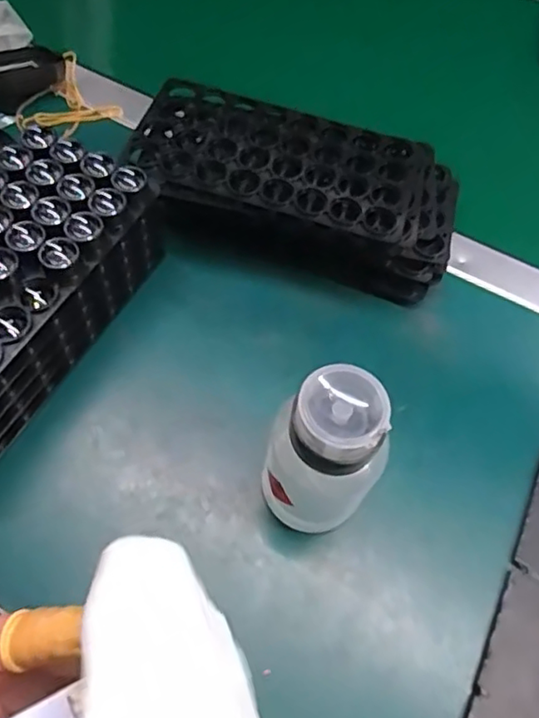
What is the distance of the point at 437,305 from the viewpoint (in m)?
0.458

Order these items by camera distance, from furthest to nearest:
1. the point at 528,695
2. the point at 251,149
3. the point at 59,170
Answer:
the point at 251,149 → the point at 59,170 → the point at 528,695

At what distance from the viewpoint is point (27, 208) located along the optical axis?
1.198ft

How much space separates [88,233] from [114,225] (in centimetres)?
1.9

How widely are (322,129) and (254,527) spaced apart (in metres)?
0.278

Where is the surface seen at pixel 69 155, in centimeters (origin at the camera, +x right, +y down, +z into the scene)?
(-12.8, -13.1, 38.8)

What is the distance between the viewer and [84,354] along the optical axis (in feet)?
1.362

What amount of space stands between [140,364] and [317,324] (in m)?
0.127

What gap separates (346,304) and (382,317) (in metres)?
0.028

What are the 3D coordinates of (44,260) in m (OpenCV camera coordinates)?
(-0.128, -0.057, 0.350)

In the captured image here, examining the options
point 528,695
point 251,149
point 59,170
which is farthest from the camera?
point 251,149

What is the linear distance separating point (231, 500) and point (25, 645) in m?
0.182

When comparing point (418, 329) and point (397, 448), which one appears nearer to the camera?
point (397, 448)

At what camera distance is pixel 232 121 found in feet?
1.440

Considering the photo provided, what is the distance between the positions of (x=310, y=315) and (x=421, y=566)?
0.179 m

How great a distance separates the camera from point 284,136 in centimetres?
43.2

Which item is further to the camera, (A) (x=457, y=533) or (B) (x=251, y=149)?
(B) (x=251, y=149)

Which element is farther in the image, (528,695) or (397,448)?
(397,448)

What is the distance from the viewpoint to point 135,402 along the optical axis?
40.9 centimetres

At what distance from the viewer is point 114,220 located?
374 mm

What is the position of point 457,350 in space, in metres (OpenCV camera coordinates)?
(0.135, -0.007, 0.442)

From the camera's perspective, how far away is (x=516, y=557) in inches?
14.62

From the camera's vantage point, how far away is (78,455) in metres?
0.388
